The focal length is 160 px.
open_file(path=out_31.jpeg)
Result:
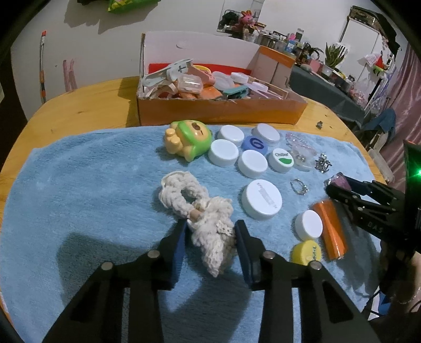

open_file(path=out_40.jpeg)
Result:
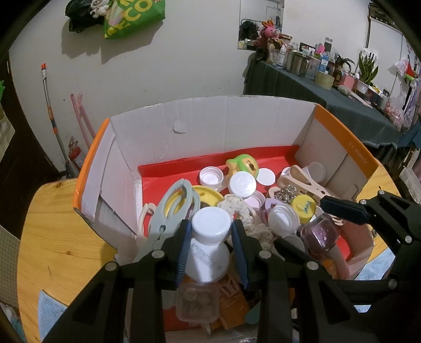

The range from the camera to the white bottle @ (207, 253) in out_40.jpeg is 0.113 m.
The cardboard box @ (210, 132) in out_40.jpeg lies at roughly 0.191 m from the camera.
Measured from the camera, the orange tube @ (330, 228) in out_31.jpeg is 0.131 m away.
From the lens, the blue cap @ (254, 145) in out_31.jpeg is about 0.183 m away.
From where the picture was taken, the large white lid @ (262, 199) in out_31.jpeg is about 0.139 m away.
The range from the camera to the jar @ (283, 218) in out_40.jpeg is 0.140 m.
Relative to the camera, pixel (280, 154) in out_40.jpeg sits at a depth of 0.247 m.
